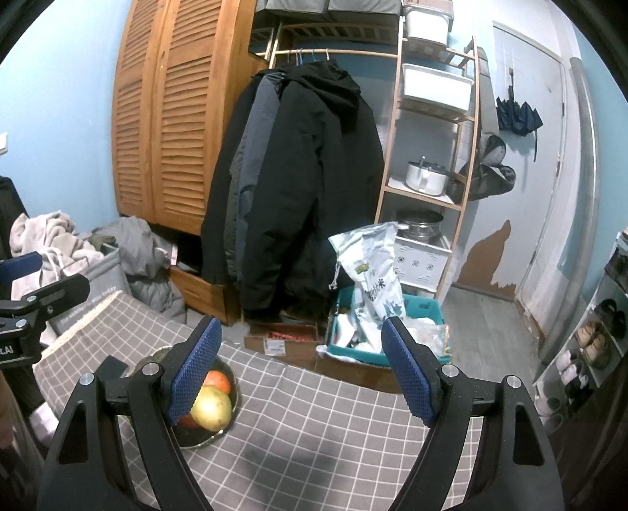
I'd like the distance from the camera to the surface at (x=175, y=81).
Approx. 62.2 cm
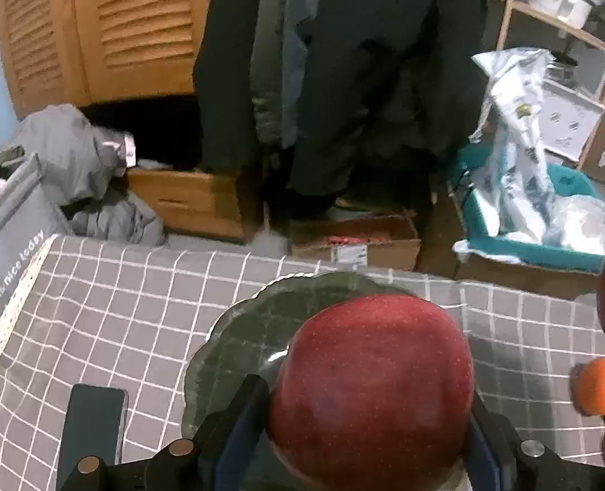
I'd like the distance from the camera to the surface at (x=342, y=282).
Approx. 31.7 cm
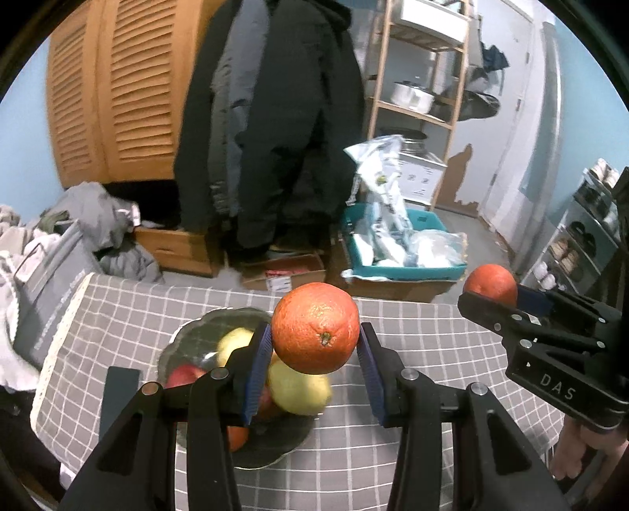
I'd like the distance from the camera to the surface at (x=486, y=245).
Approx. 142.9 cm
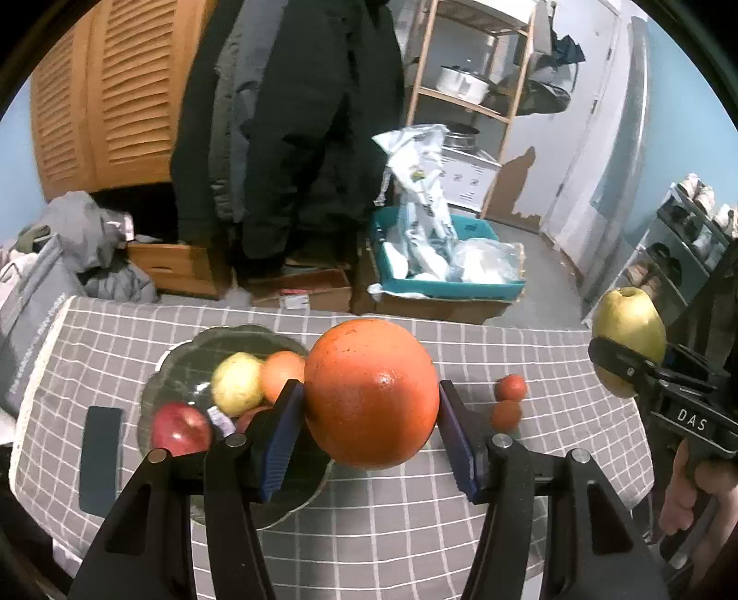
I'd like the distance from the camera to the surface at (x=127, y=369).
Approx. 29.9 cm
